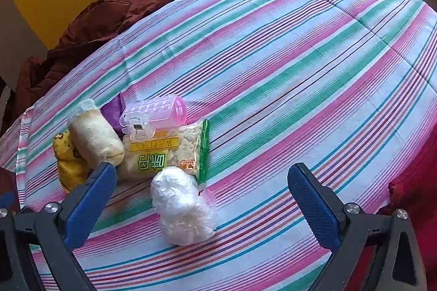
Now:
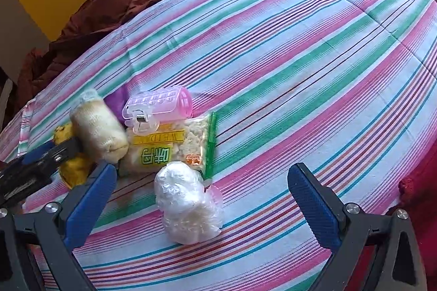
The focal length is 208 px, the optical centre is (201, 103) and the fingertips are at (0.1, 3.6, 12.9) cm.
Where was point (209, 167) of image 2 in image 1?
[203, 172]
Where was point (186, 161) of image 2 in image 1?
[181, 166]
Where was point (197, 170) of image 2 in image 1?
[192, 174]
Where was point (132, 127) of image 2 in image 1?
[129, 134]
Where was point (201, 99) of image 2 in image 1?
[195, 107]
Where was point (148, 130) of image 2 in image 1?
[145, 137]
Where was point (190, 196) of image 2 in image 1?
[184, 199]
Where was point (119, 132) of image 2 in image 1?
[116, 140]
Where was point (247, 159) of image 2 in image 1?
[239, 164]
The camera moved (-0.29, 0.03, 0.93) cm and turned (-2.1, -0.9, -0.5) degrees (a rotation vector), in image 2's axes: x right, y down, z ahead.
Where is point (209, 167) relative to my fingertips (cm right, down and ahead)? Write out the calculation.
Same point in image 1: (203, 172)
Lens distortion: small
Without the rotation = (203, 172) rotated by (2.1, 0.9, 0.5) degrees = (206, 164)
Parallax in x = 206 − 209 = -3 px, too small to triangulate
Depth by eye ≈ 17.5 cm
Right of the camera ≈ 0.7 cm
Down from the camera ≈ 5.6 cm
Offset = (right, down, depth) − fingertips = (0.7, 5.6, 17.5) − (0.1, 3.6, 12.9) = (0.6, 2.0, 4.6) cm
Between the fingers? no
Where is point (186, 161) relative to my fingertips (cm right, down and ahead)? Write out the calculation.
Same point in image 1: (181, 166)
Lens distortion: small
Without the rotation = (181, 166) rotated by (2.1, 0.9, 0.5) degrees = (184, 158)
Parallax in y = 158 − 161 = -3 px, too small to triangulate
Depth by eye ≈ 17.0 cm
Right of the camera ≈ -1.3 cm
Down from the camera ≈ 4.9 cm
Offset = (right, down, depth) − fingertips = (-1.3, 4.9, 17.0) − (0.1, 3.6, 12.9) = (-1.4, 1.3, 4.1) cm
Between the fingers? no
